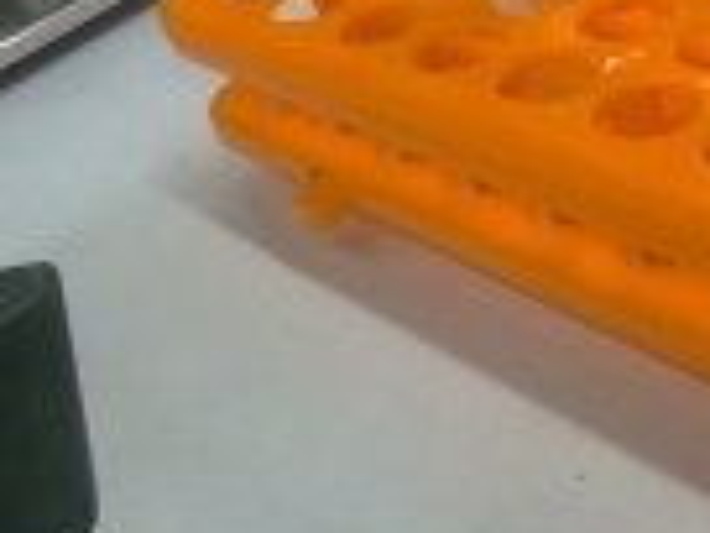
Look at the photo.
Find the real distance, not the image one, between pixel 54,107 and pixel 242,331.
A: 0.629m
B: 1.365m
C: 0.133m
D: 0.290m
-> C: 0.133m
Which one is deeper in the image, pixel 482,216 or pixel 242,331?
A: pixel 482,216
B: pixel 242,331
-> B: pixel 242,331
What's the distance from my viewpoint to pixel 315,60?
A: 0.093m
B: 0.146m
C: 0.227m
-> C: 0.227m
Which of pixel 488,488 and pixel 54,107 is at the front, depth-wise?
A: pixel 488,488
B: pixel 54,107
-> A: pixel 488,488
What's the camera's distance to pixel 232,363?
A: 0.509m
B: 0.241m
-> B: 0.241m
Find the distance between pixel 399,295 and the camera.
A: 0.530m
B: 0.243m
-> B: 0.243m
